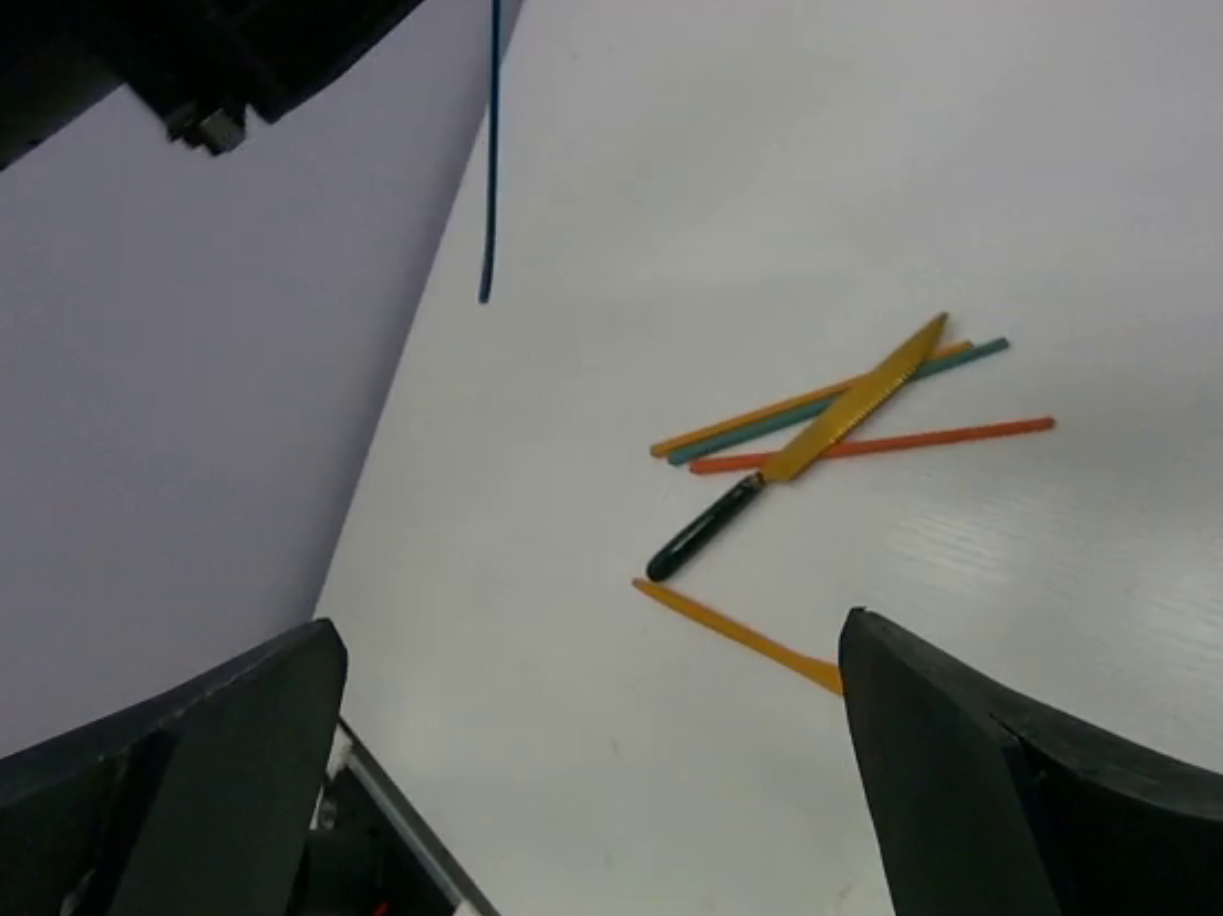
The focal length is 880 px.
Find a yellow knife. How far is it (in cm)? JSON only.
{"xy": [885, 381], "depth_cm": 38.0}
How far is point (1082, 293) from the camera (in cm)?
32.6
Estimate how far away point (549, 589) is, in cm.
53.7
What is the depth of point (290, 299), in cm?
74.3
